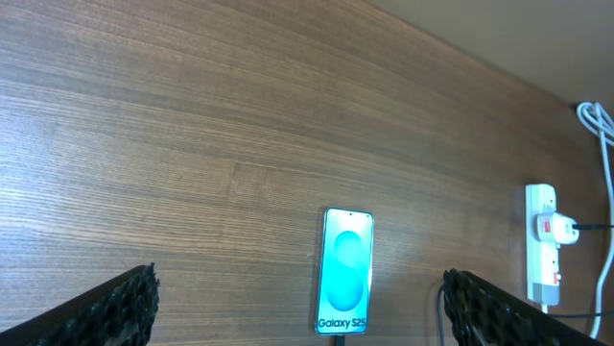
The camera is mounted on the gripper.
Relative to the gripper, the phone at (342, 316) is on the right.
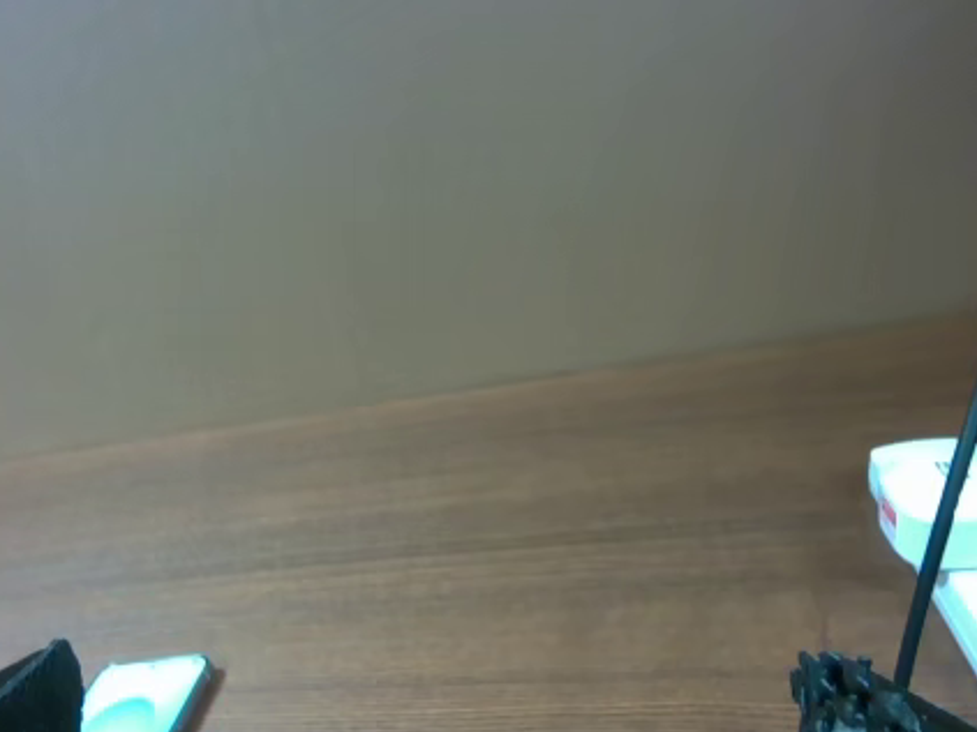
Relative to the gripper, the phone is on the left.
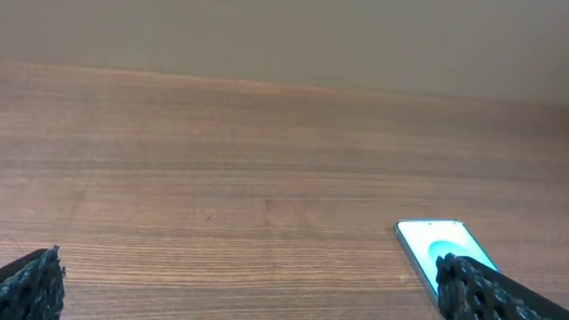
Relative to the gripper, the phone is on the right.
